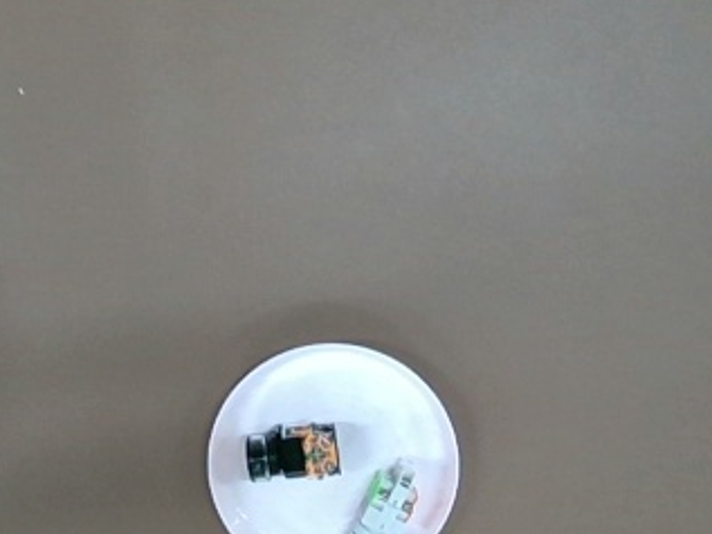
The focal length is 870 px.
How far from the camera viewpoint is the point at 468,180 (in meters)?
0.636

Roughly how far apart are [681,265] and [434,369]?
194mm

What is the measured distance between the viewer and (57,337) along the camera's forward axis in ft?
2.113

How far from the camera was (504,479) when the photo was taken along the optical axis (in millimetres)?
653

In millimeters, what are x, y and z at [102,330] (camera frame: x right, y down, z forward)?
(-191, 48, 644)

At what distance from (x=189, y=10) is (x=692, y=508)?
523 millimetres

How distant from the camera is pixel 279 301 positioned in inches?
25.30

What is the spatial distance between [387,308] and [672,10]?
0.958 ft

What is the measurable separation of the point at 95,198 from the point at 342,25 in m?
0.220

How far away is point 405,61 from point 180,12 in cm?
16.5

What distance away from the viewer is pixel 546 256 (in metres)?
0.641

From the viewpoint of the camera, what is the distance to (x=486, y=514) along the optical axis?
655 mm

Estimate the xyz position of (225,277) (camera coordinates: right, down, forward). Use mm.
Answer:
(-97, 8, 641)

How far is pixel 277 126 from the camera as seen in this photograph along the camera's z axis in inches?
24.91

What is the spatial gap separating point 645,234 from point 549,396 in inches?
5.39

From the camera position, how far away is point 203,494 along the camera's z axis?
654mm

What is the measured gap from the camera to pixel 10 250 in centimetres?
63.9

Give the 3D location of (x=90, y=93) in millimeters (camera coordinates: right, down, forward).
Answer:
(-194, -127, 630)
